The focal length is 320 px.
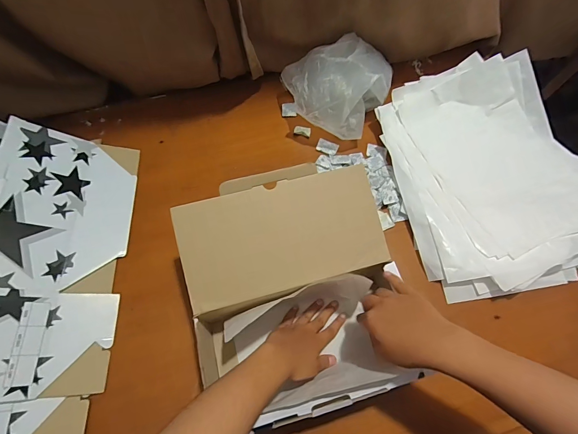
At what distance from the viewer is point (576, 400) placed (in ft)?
0.928

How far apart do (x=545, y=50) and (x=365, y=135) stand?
0.536 meters

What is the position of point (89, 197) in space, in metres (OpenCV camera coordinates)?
(-0.346, -0.035, 0.563)

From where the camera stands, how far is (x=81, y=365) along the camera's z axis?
1.555 ft

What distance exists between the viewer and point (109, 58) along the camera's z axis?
57.1cm

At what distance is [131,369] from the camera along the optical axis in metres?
0.494

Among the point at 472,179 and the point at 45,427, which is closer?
the point at 45,427

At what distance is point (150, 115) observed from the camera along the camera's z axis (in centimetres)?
67.1

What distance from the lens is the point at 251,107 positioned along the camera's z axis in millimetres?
692

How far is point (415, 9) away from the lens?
585 mm

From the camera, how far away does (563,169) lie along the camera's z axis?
579 millimetres

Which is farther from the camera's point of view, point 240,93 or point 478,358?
point 240,93

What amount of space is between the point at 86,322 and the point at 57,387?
0.292 feet

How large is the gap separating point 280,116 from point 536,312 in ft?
1.904

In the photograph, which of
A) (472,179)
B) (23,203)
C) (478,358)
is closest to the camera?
(478,358)

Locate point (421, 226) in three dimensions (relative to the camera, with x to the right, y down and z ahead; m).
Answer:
(0.230, 0.017, 0.560)

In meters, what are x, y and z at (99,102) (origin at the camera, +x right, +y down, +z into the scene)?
(-0.402, -0.243, 0.686)

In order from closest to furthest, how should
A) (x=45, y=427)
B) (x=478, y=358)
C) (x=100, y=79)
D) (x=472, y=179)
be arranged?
1. (x=478, y=358)
2. (x=45, y=427)
3. (x=472, y=179)
4. (x=100, y=79)

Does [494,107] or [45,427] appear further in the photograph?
[494,107]

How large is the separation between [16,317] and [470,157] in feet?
2.533

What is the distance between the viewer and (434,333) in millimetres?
337

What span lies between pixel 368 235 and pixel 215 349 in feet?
0.940

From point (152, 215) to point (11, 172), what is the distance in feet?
0.696
